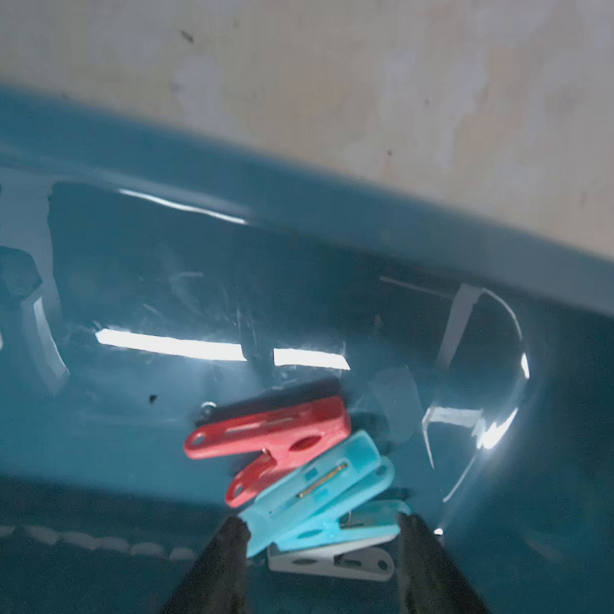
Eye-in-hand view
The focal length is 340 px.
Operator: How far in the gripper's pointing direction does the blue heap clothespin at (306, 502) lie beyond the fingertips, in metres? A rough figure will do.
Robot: 0.02
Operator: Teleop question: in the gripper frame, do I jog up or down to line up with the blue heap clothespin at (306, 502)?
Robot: down
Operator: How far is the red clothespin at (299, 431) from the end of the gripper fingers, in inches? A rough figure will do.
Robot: 1
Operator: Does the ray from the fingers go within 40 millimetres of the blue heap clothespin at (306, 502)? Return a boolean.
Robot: true
